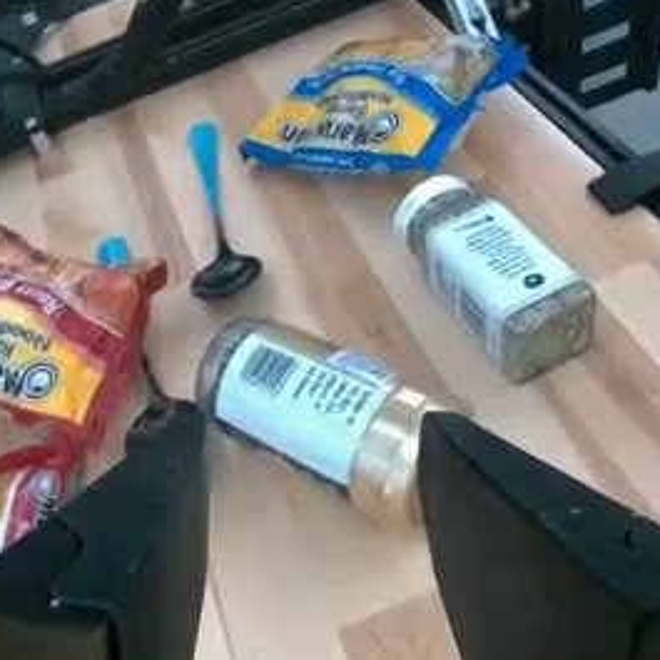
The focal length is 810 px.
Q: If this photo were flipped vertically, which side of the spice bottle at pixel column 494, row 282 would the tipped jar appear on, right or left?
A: Left.
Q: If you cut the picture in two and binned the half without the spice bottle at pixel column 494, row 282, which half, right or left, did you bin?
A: Left.
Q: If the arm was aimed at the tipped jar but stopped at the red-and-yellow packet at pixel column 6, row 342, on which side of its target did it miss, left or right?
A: Left.
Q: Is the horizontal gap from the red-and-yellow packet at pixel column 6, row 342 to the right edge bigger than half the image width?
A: Yes.
